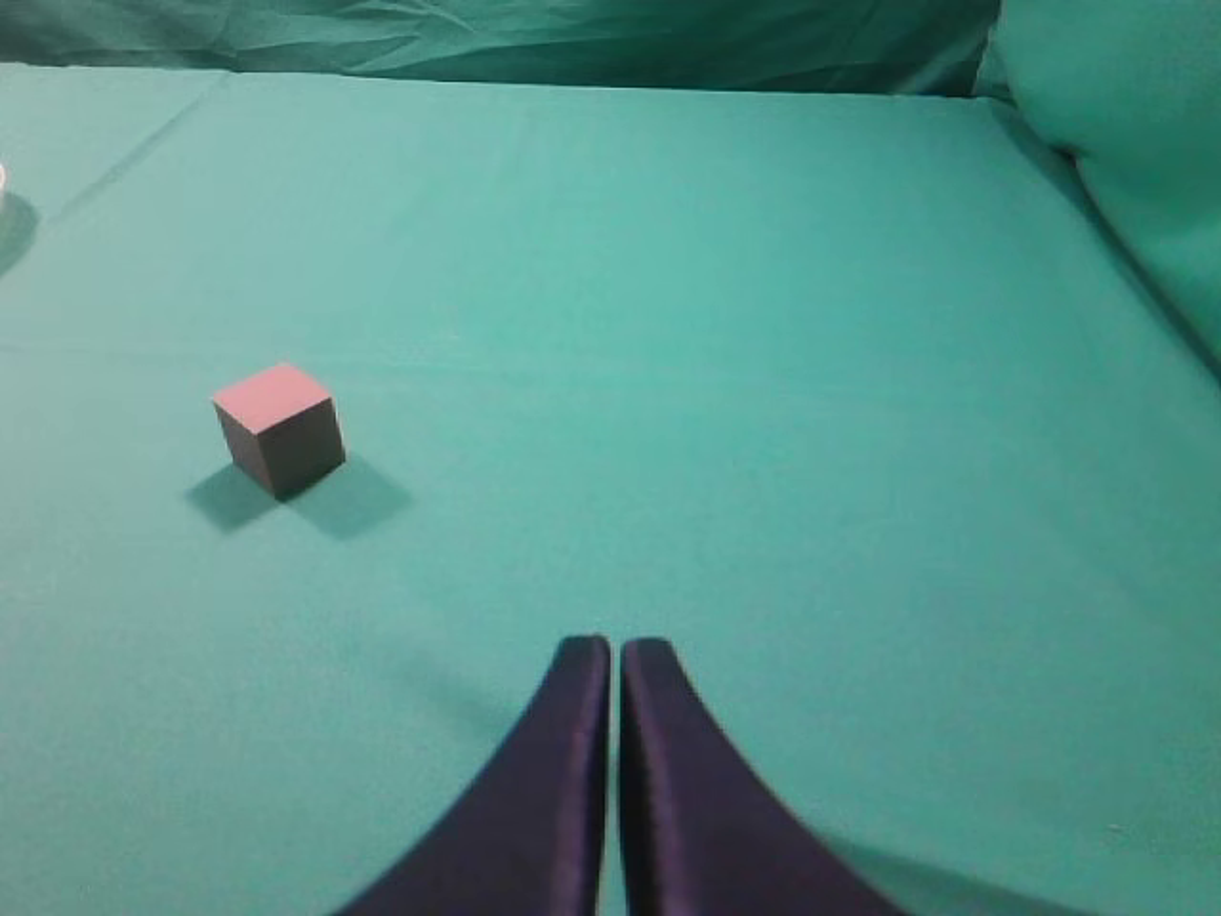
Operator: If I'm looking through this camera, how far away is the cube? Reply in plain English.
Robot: It's roughly 32.6 centimeters from the lens.
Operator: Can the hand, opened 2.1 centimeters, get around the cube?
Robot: Nope
